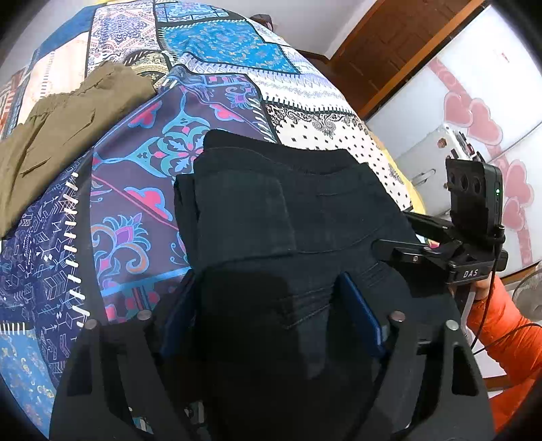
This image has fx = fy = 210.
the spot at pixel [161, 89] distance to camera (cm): 15
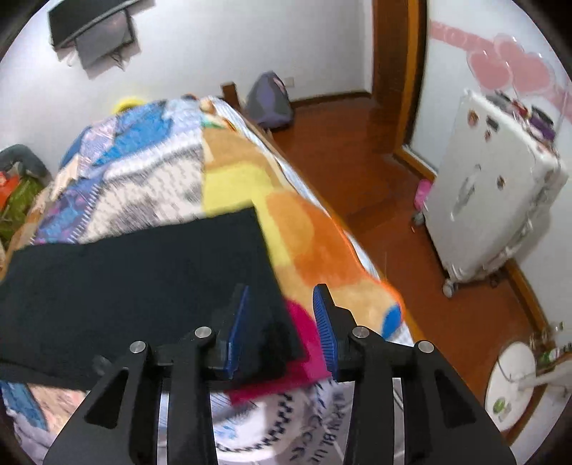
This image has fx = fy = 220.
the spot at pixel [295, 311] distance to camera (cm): 18
